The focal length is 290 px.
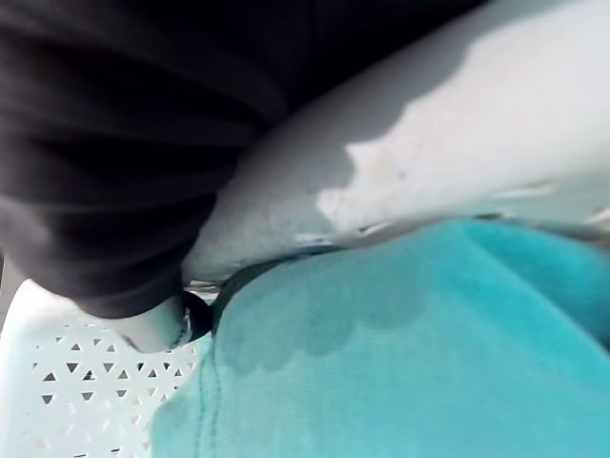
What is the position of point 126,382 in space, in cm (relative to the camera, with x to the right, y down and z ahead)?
(-8.3, 6.8, 13.8)

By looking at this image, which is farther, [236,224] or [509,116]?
[236,224]

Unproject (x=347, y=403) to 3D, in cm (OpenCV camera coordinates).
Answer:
(1.2, 3.8, 6.7)

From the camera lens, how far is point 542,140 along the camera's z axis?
0.041 m

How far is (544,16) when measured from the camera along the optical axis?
36 millimetres

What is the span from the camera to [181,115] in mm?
42

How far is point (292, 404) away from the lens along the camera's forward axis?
0.079 meters

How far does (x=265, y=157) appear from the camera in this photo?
6.1 centimetres

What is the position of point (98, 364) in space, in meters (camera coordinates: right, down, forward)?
(-0.099, 0.061, 0.142)

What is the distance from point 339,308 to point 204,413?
6.1cm

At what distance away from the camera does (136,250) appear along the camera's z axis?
5.3 centimetres

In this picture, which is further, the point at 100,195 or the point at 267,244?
the point at 267,244

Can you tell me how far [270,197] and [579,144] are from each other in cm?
5.1

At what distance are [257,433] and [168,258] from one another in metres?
0.057

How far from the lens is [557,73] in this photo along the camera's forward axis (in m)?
0.037

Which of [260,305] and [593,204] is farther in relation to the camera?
[260,305]

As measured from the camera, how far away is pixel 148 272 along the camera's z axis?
0.207 feet

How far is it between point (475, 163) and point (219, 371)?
0.288 feet

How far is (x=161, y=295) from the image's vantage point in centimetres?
8.1

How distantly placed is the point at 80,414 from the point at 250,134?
6.22 inches
